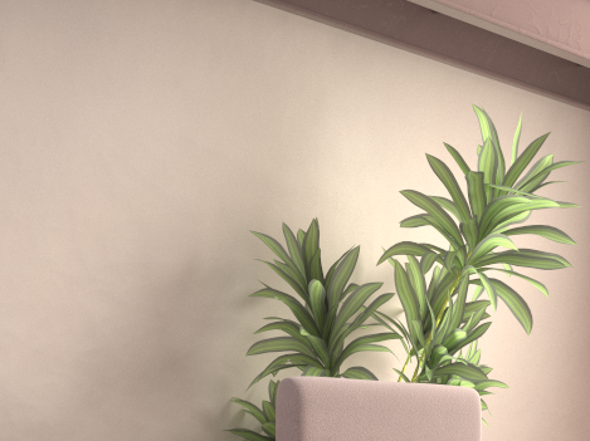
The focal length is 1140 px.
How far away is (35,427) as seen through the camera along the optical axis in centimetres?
364

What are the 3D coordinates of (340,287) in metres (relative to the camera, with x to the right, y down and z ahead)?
(0.15, 0.23, 3.94)

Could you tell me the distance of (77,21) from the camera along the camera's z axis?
3.63 m

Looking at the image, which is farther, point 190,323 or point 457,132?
point 457,132

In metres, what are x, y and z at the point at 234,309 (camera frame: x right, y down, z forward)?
(-0.21, 0.31, 4.09)

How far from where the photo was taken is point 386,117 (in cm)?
444

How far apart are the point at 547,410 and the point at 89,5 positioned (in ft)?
9.32

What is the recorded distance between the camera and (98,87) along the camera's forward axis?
369 cm

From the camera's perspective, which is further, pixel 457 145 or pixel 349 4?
pixel 457 145

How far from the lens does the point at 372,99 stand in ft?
14.4

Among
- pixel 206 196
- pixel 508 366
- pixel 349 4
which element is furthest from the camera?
pixel 508 366

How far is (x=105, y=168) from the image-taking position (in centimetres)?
372

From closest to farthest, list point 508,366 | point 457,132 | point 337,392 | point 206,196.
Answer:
point 337,392 < point 206,196 < point 457,132 < point 508,366

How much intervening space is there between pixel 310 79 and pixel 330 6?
0.24m

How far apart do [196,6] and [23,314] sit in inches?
44.2

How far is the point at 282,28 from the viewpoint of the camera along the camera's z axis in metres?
4.10

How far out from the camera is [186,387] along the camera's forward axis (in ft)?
13.1

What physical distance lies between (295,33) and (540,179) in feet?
3.18

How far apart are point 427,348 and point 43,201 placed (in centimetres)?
129

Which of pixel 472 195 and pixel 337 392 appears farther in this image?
pixel 472 195

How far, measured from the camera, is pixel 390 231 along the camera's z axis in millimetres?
4520

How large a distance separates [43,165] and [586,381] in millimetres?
2977

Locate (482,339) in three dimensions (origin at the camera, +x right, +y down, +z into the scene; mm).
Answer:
(806, 507, 4929)
